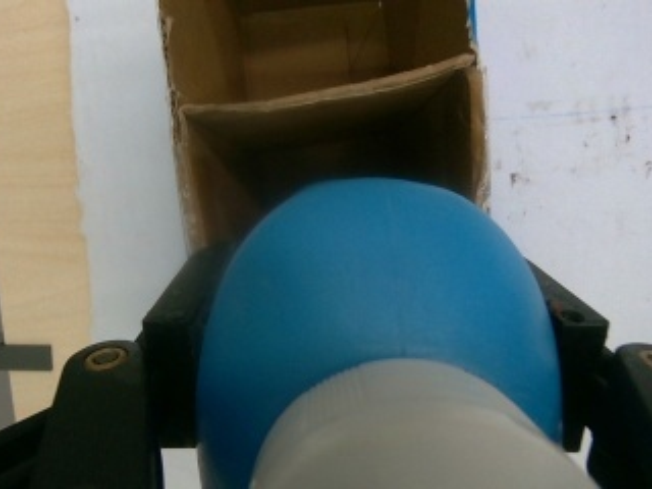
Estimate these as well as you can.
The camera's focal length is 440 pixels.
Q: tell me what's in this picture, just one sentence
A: a black gripper is holding a blue bottle with a whitish cap in front of an open, divided cardboard box on a white surface.
Q: Which one is deeper in the image, the blue bottle at (377,306) or point (263,174)?
A: point (263,174)
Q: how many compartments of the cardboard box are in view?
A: two compartments
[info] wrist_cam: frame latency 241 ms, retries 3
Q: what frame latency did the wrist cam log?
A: the wrist cam logged a frame latency of 241 ms.
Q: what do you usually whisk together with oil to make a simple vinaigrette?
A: vinegar
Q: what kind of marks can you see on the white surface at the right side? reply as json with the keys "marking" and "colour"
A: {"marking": "small specks and smudges", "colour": "dark brown"}
